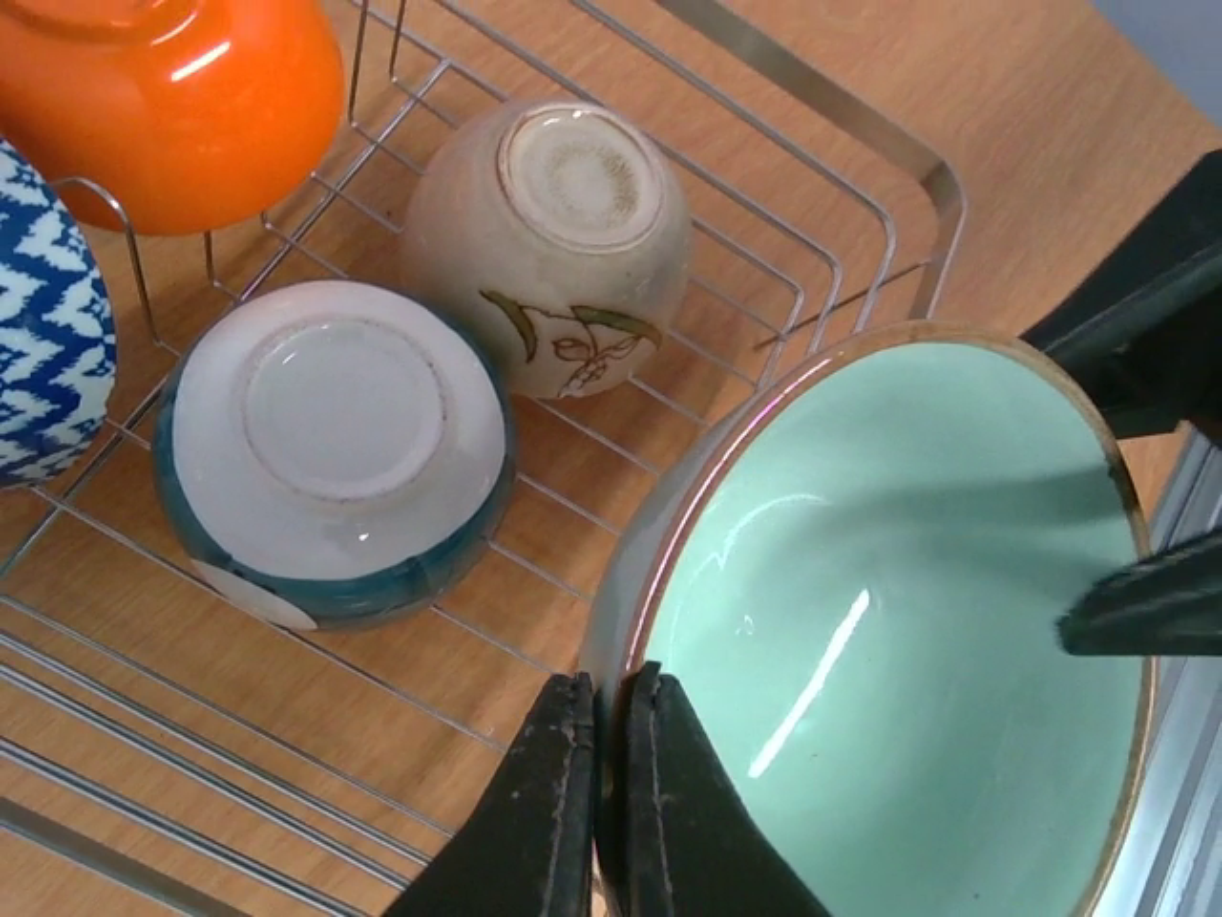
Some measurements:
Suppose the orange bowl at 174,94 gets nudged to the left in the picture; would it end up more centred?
No.
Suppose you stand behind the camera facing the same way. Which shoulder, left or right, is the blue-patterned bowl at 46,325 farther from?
Right.
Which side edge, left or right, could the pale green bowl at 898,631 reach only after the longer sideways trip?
Left.
